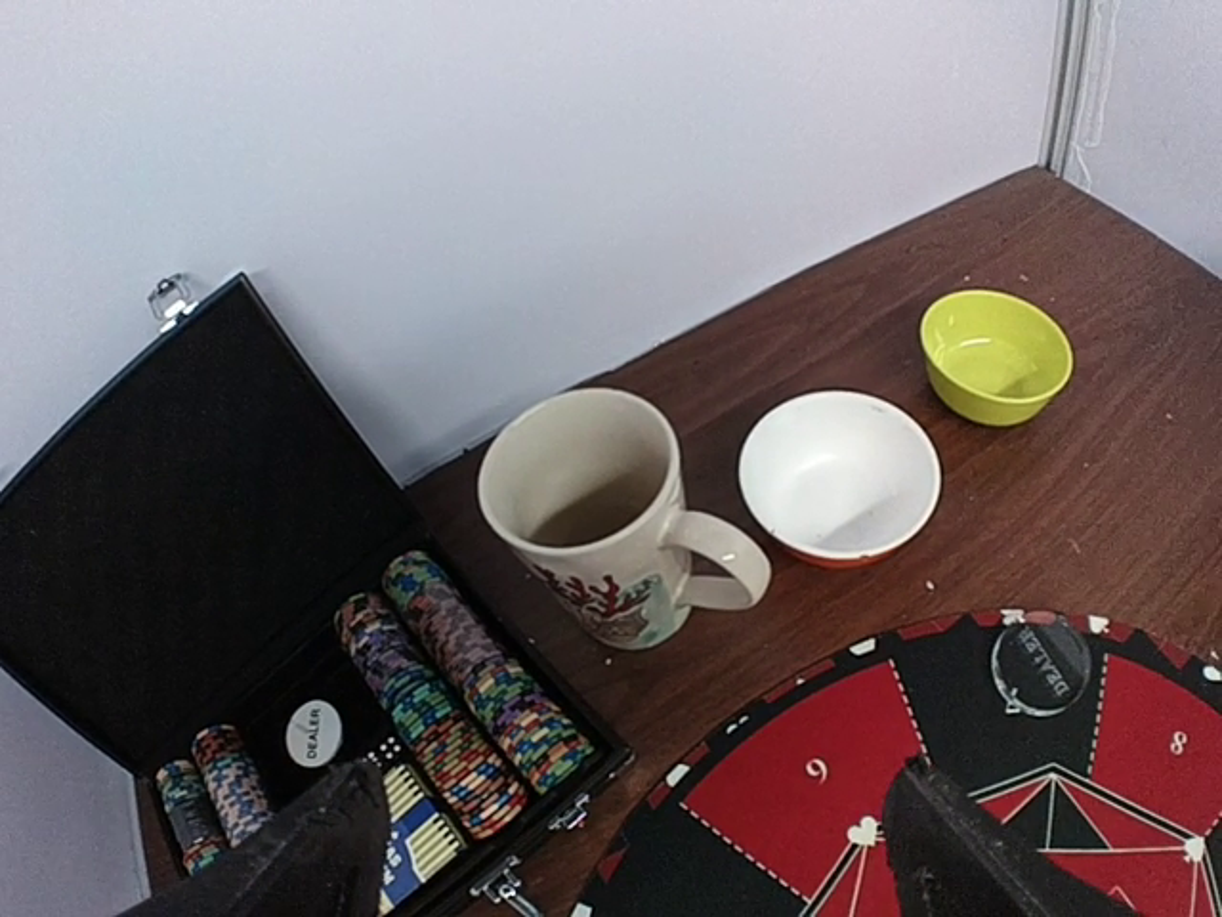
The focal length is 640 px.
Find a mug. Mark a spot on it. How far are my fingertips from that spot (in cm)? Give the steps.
Where the fingertips would meet: at (635, 805), depth ≈ 9.3 cm
Mug: at (579, 478), depth ≈ 34.6 cm
Forward = object depth - fingertip depth = 34.6 - 9.3 = 25.3 cm
Right of the fingertips ≈ -2.8 cm
Down from the fingertips ≈ -5.2 cm
Total distance = sqrt(forward^2 + right^2 + down^2) = sqrt(25.3^2 + (-2.8)^2 + (-5.2)^2) = 26.0 cm
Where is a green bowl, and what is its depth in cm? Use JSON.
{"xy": [999, 358], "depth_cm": 42.7}
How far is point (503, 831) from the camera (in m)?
0.290
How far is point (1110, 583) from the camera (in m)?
0.325
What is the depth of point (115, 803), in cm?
38.5
